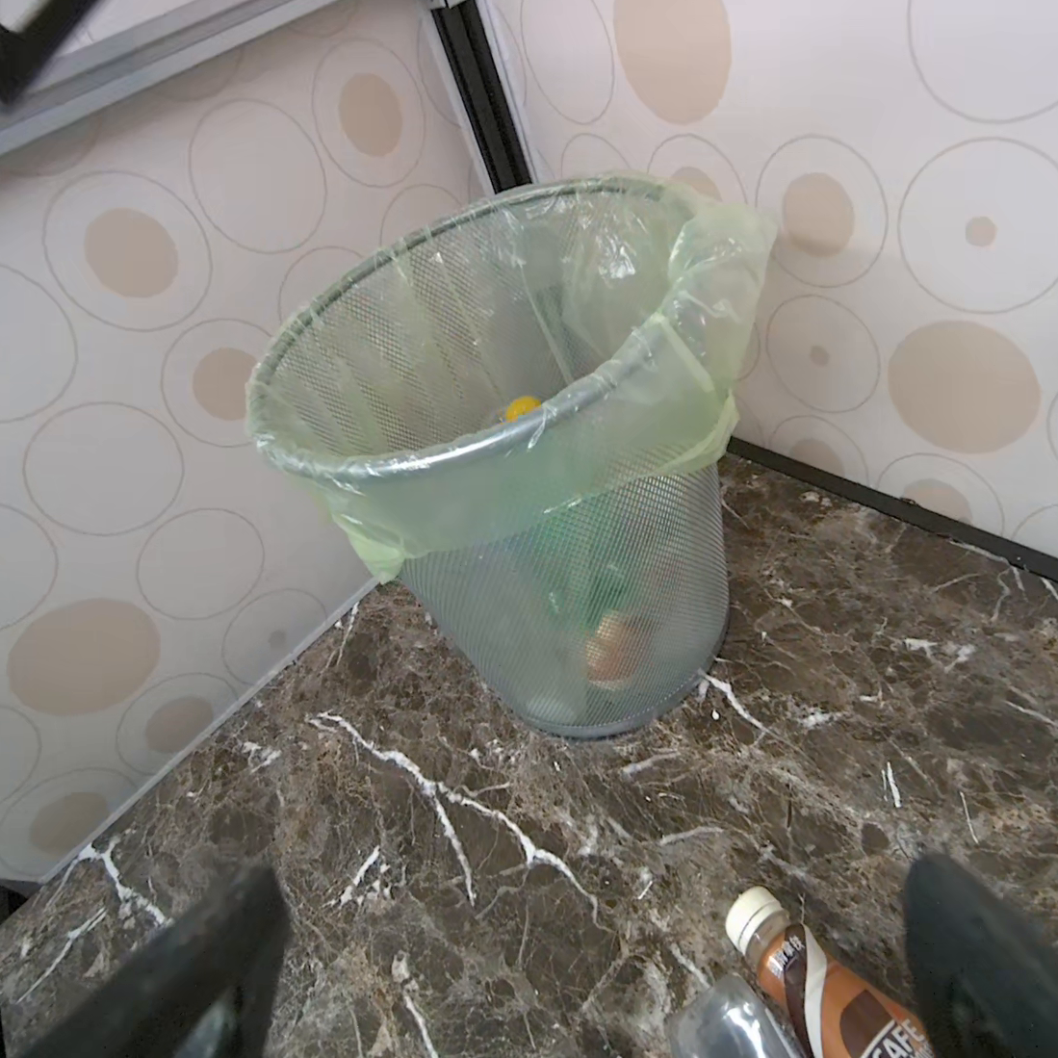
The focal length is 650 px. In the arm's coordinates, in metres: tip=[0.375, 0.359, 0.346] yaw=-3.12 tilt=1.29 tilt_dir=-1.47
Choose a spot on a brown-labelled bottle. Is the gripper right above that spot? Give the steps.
Brown-labelled bottle: at (841, 1013)
Spot straight below the gripper: below the picture
Error right in the picture ≈ 0.044 m
Error up in the picture ≈ 0.038 m
Picture right, in the arm's axes = (cos(yaw), sin(yaw)) = (cos(-3.12), sin(-3.12)) = (-1.000, -0.022)
Picture up, in the arm's axes = (-sin(yaw), cos(yaw)) = (0.022, -1.000)
Move = error right × picture right + error up × picture up = 0.044 × (-1.000, -0.022) + 0.038 × (0.022, -1.000) = (-0.043, -0.039) m
Target = tip + move = (0.375, 0.359) + (-0.043, -0.039) = (0.332, 0.320) m
Length of the move = √((-0.043)² + (-0.039)²) = 0.058 m
Lined up (within 0.02 m)? 0.058 ≥ 0.02, so no
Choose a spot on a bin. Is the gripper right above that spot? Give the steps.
Bin: at (572, 572)
Spot straight below the gripper: below the picture
Error right in the picture ≈ -0.050 m
Error up in the picture ≈ 0.201 m
Picture right, in the arm's axes = (cos(yaw), sin(yaw)) = (cos(-3.12), sin(-3.12)) = (-1.000, -0.022)
Picture up, in the arm's axes = (-sin(yaw), cos(yaw)) = (0.022, -1.000)
Move = error right × picture right + error up × picture up = -0.050 × (-1.000, -0.022) + 0.201 × (0.022, -1.000) = (0.054, -0.200) m
Target = tip + move = (0.375, 0.359) + (0.054, -0.200) = (0.429, 0.159) m
Length of the move = √(0.054² + (-0.200)²) = 0.207 m
Lined up (within 0.02 m)? 0.207 ≥ 0.02, so no
